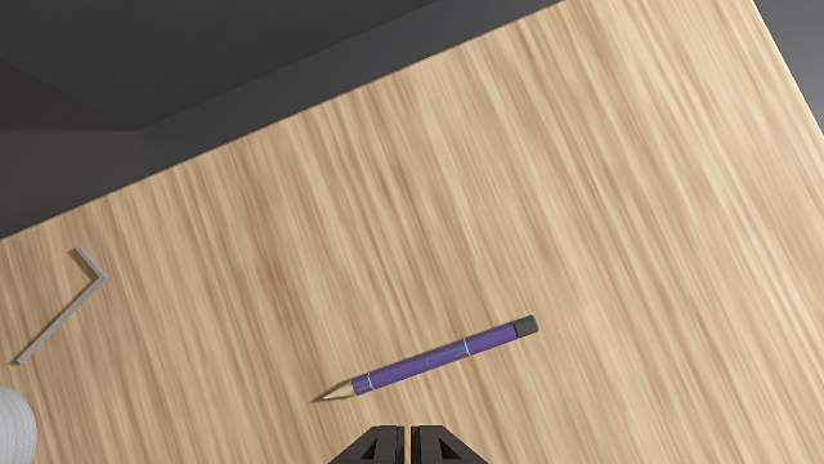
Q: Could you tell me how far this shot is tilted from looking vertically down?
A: Around 12°
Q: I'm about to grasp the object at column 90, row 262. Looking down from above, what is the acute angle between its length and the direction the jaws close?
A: Around 44°
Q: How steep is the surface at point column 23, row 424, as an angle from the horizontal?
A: Around 85°
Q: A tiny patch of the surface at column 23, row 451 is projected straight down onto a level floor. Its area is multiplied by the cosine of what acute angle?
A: Around 85°
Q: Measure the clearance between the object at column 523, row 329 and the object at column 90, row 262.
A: Around 153 millimetres
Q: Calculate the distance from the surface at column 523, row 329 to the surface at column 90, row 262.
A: Around 262 millimetres
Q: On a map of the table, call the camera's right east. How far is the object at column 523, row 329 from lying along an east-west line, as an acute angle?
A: Around 19°
